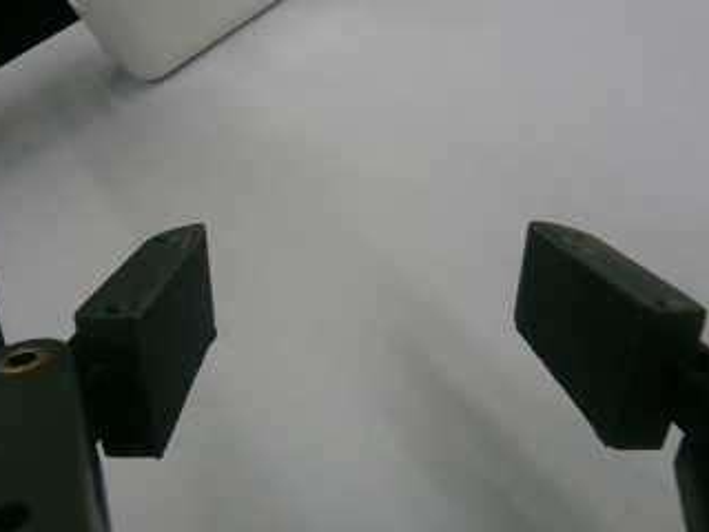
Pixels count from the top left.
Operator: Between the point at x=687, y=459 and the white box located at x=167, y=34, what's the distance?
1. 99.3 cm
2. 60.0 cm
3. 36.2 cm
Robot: 3.
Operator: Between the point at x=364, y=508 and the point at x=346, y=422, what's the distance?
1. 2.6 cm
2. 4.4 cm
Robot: 1.
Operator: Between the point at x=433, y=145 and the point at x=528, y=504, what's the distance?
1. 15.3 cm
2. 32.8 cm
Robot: 1.
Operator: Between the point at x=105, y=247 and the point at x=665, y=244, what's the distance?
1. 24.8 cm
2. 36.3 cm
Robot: 1.
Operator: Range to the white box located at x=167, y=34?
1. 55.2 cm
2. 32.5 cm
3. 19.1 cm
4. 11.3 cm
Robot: 2.
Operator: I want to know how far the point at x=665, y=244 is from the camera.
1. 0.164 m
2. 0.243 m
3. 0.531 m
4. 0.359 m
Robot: 1.
